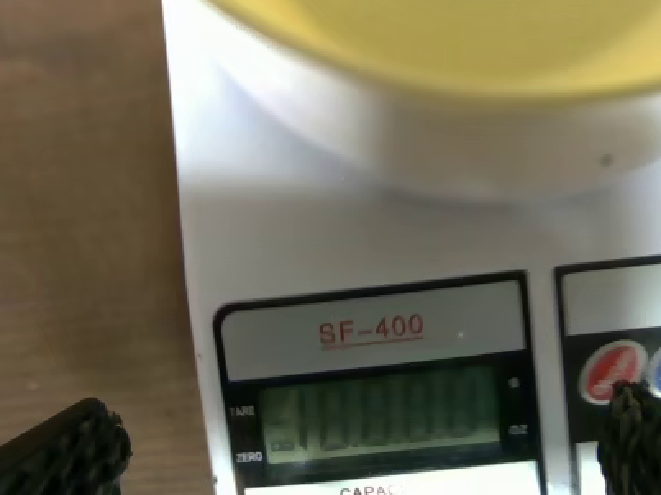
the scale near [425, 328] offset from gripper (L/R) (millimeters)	right 15
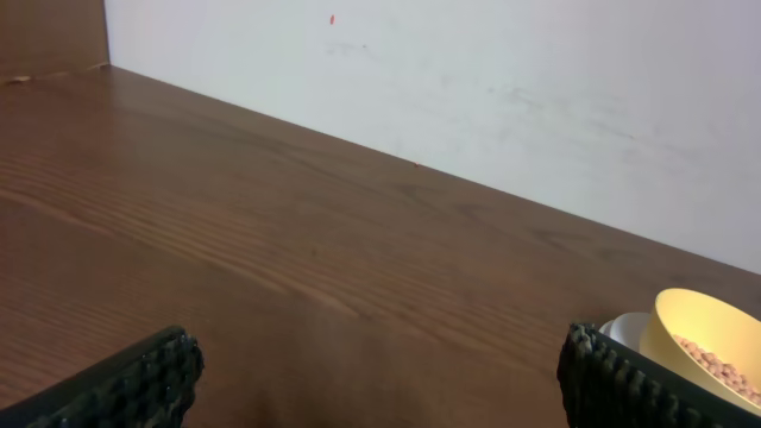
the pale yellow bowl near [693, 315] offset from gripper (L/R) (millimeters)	right 266
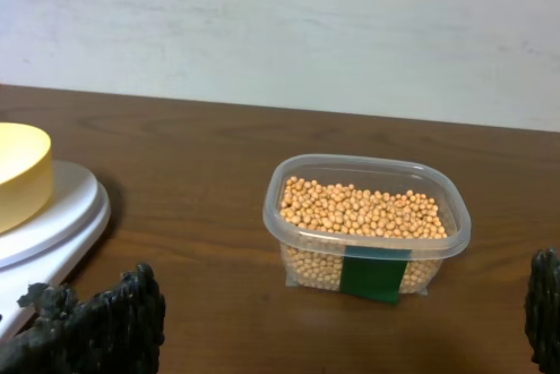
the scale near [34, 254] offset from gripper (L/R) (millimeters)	left 222
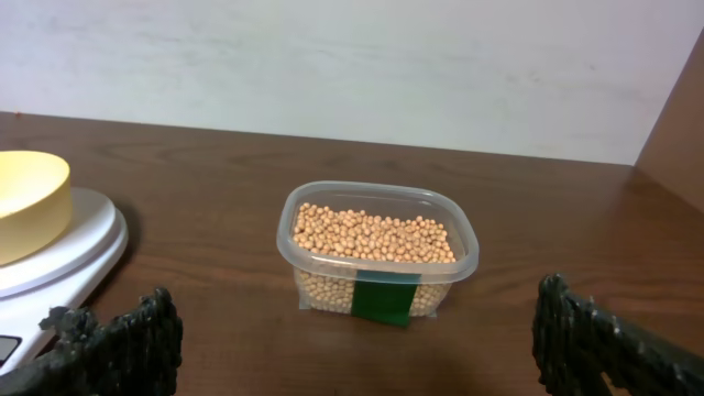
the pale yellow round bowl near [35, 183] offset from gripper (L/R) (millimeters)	left 278
